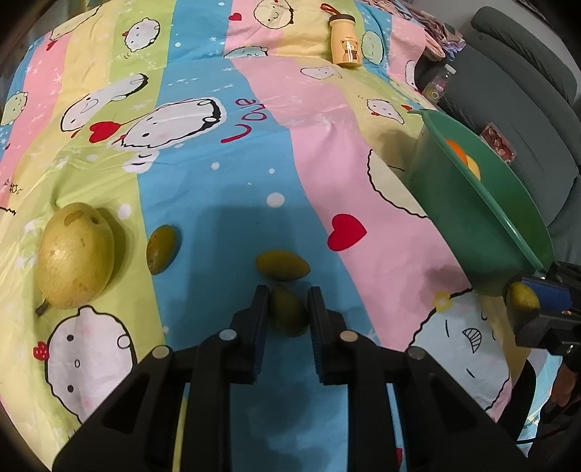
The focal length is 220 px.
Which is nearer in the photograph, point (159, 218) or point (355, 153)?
point (159, 218)

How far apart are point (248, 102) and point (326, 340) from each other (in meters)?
0.23

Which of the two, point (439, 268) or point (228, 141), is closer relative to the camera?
point (439, 268)

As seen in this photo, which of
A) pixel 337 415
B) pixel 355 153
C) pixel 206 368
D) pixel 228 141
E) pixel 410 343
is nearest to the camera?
pixel 206 368

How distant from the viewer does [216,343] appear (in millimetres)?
73

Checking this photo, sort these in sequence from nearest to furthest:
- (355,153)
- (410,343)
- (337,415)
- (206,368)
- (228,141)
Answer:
(206,368) < (337,415) < (410,343) < (228,141) < (355,153)

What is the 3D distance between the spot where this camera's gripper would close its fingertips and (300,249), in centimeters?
3.0

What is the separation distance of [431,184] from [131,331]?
227 mm

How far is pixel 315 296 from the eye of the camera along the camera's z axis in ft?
0.36

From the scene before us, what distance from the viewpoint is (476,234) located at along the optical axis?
10.9cm

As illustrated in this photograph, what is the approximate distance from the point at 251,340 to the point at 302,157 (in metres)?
0.14

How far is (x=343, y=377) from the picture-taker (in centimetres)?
6.7

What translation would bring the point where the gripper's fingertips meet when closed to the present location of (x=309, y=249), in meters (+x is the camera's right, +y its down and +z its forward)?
(0.012, -0.027, 0.013)

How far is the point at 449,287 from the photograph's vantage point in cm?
12.1

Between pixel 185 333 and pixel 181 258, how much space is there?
1.86 inches

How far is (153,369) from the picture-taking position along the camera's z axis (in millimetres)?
55

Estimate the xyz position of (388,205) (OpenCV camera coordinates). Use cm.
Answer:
(7.0, -2.3, 15.0)

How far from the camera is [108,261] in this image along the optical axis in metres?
0.09

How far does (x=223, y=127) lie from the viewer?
16.4cm

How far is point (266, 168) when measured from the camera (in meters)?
0.16

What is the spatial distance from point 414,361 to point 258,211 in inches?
5.10

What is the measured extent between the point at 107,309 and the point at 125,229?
5.6cm

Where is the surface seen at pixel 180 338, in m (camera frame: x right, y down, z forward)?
(-0.063, 0.058, 0.106)

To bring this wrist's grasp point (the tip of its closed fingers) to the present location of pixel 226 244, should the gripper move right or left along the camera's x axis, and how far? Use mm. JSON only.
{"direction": "left", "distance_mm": 42}

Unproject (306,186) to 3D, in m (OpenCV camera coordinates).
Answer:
(0.011, -0.039, 0.166)

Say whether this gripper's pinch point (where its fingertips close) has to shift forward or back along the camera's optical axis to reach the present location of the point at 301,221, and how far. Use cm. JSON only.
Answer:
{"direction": "forward", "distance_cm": 2.3}

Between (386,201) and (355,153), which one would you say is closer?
(386,201)
